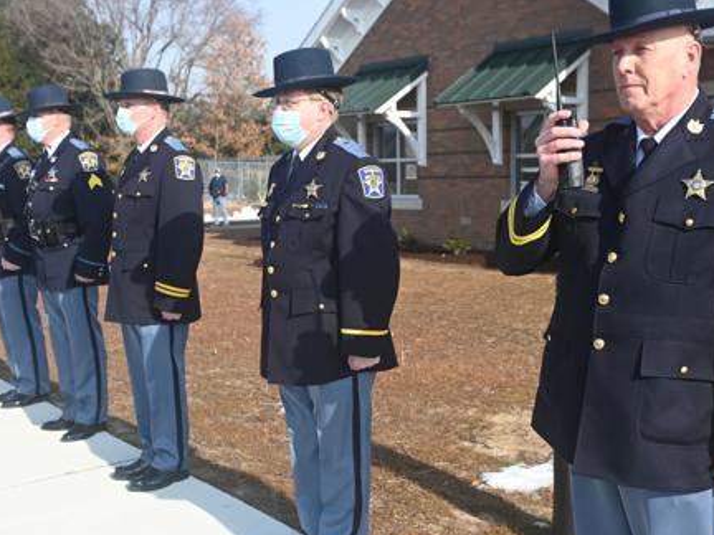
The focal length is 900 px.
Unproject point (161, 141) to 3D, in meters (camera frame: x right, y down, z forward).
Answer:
(-1.09, -0.70, 5.04)

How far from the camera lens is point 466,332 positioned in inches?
362

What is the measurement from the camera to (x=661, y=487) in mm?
2186

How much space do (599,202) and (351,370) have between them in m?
1.52

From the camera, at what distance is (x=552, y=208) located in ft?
7.97

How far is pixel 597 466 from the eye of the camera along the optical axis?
2307mm

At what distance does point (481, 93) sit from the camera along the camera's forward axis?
47.5 feet

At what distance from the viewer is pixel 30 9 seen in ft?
133

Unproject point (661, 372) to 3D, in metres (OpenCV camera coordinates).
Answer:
(0.73, 0.25, 2.17)

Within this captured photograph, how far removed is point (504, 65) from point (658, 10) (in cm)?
1310

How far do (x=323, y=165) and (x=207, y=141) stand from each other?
39675mm

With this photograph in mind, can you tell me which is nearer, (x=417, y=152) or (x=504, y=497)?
(x=504, y=497)

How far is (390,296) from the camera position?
3.61 metres

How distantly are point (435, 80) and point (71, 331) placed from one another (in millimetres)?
12136

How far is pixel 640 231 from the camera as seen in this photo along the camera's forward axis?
7.34 ft

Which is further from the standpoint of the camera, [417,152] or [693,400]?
[417,152]

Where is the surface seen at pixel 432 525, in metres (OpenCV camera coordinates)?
(0.36, 1.24, 4.34)

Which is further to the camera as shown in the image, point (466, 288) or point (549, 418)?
point (466, 288)

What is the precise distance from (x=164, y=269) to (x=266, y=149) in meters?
40.6

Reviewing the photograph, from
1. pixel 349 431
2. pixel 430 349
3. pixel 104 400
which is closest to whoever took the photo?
pixel 349 431

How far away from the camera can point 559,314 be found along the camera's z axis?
2.50 metres

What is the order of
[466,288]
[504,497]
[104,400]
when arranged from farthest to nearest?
[466,288] → [104,400] → [504,497]

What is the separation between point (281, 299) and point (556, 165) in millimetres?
1701
